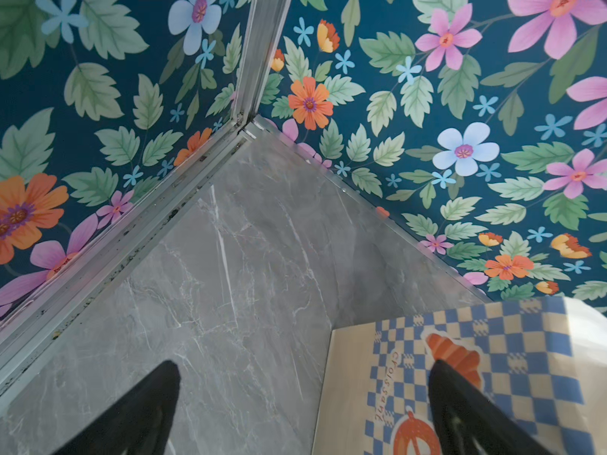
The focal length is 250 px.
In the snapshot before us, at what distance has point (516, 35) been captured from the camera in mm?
296

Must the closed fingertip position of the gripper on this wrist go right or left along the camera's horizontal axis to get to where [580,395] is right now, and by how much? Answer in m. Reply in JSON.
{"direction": "right", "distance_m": 0.146}

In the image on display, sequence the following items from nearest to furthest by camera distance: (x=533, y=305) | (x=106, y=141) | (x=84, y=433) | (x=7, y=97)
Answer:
(x=84, y=433), (x=533, y=305), (x=7, y=97), (x=106, y=141)

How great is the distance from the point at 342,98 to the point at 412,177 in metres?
0.186

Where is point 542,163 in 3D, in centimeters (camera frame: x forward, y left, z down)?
(36.7, -35.3, -8.8)

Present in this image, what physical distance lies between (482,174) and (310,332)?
1.203 ft

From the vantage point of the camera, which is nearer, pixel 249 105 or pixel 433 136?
pixel 433 136

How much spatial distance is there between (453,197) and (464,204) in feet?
0.079

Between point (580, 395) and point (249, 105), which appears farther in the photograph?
point (249, 105)

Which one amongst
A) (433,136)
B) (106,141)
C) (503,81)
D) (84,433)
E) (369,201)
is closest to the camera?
(84,433)

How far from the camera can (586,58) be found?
284 mm

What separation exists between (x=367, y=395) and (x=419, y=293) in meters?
0.272

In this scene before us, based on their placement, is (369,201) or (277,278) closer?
(277,278)

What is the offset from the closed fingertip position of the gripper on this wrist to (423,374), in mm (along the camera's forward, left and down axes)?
(125, -105, 69)

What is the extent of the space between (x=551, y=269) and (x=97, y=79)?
725mm

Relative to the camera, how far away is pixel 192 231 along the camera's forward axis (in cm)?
36.6

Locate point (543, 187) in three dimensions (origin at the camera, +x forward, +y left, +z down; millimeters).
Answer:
(386, -373, -58)

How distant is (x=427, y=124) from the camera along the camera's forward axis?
40.0 cm

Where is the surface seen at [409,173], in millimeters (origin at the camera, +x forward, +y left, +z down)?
(467, -197, -94)

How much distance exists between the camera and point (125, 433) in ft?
0.218

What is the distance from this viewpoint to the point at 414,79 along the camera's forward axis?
370 millimetres

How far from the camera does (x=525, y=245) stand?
0.461 metres

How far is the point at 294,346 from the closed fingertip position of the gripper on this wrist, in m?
0.281

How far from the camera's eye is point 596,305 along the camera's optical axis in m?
0.479

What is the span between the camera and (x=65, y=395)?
10.01 inches

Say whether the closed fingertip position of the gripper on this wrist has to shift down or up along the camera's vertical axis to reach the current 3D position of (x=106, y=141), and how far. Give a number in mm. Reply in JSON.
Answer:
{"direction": "up", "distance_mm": 140}

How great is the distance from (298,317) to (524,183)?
0.406 metres
